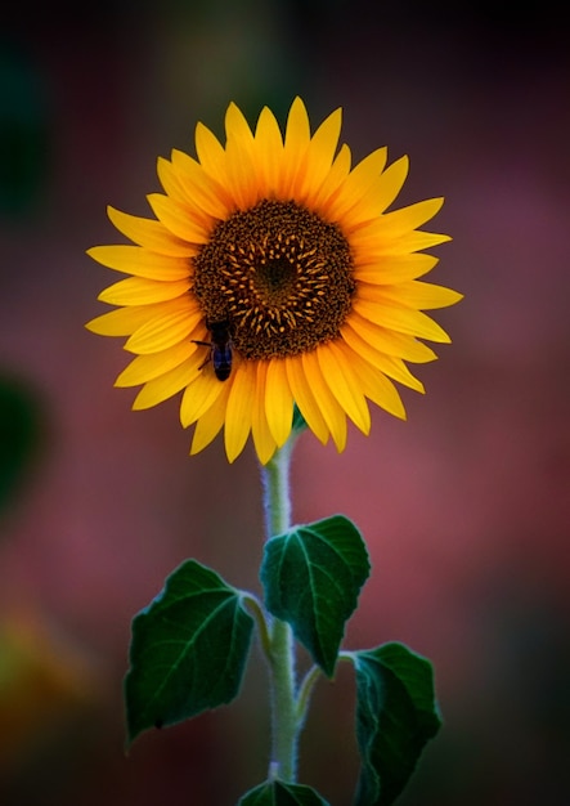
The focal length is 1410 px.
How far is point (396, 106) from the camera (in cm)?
41.9
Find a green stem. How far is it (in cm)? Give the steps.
Position in the image: (282, 628)
Edges: (285, 778), (290, 438)
Size in pixels = √((290 − 285)² + (778 − 438)²) = 340 px
Real size ≈ 8.9 cm
Depth = focal length × real size ÷ size in pixels = 1410 × 8.9 ÷ 340 = 36.9 cm
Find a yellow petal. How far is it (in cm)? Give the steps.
Position in the image: (261, 419)
Edges: (259, 362), (264, 464)
Size in pixels = √((264 − 259)² + (464 − 362)²) = 102 px
Real size ≈ 2.6 cm
Depth = focal length × real size ÷ size in pixels = 1410 × 2.6 ÷ 102 = 35.9 cm
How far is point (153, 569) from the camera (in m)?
0.42
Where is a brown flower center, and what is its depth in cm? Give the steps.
Position in the image: (275, 280)
Edges: (200, 250), (350, 308)
Size in pixels = √((350 − 200)² + (308 − 250)²) = 161 px
Real size ≈ 4.1 cm
Depth = focal length × real size ÷ size in pixels = 1410 × 4.1 ÷ 161 = 35.9 cm
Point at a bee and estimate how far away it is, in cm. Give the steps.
Position in the image: (219, 349)
Edges: (216, 322), (221, 380)
Size in pixels = √((221 − 216)² + (380 − 322)²) = 58 px
Real size ≈ 1.4 cm
Depth = focal length × real size ÷ size in pixels = 1410 × 1.4 ÷ 58 = 34.0 cm
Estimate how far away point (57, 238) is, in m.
0.41
